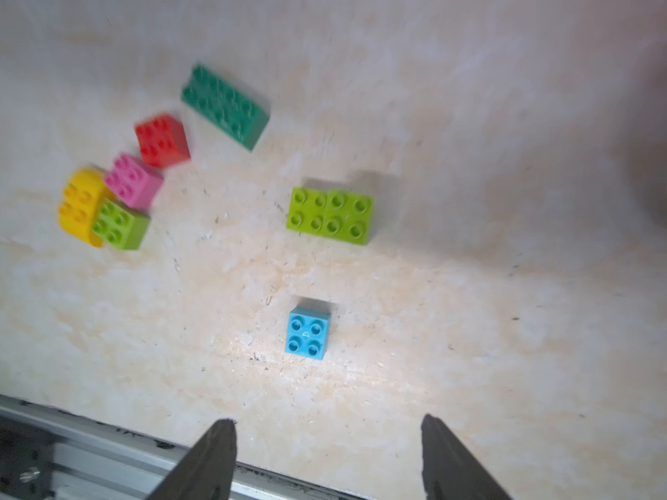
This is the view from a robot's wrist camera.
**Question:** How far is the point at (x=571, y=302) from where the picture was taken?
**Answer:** Approx. 20.6 centimetres.

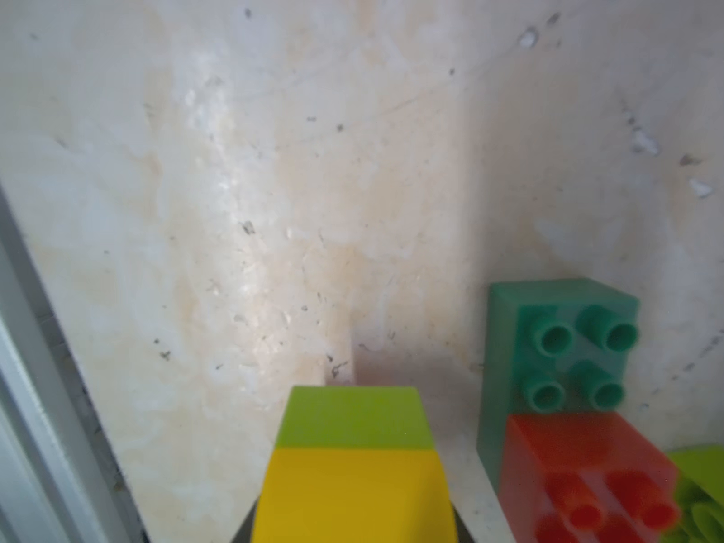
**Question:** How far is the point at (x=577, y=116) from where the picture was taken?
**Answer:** Approx. 8.7 centimetres.

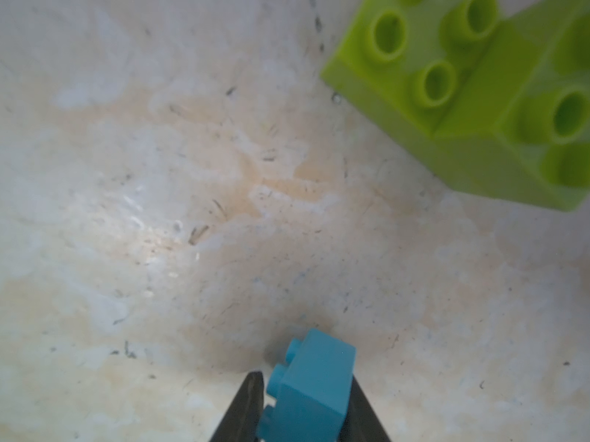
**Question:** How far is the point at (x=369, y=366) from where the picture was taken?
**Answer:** Approx. 10.8 centimetres.

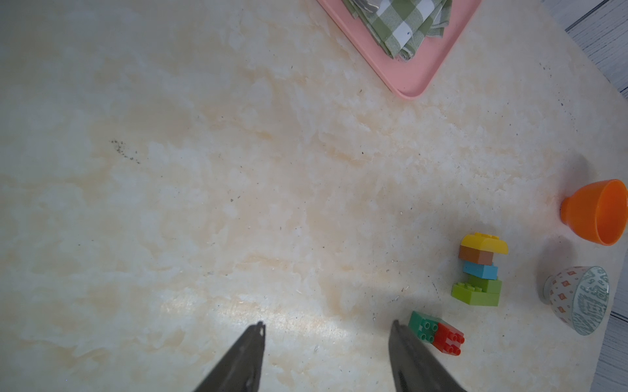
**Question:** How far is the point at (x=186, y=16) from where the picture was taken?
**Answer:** Approx. 20.6 centimetres.

